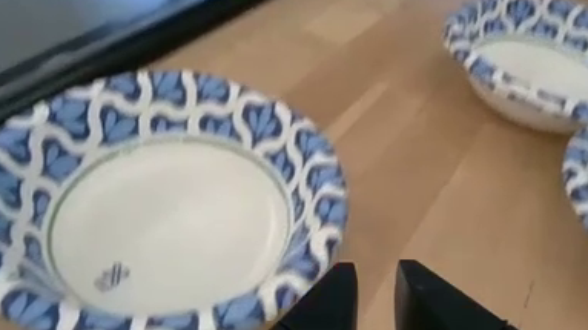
For the surface at 51,5 versus the surface at 329,149, closer to the camera is the surface at 329,149.
Taking depth into account, the surface at 86,261 and the surface at 218,49 are 22.1 centimetres apart.
The z-distance from the camera to the surface at 218,49 is 42.2 centimetres.
In camera coordinates, the surface at 86,261 has a depth of 26.1 centimetres.
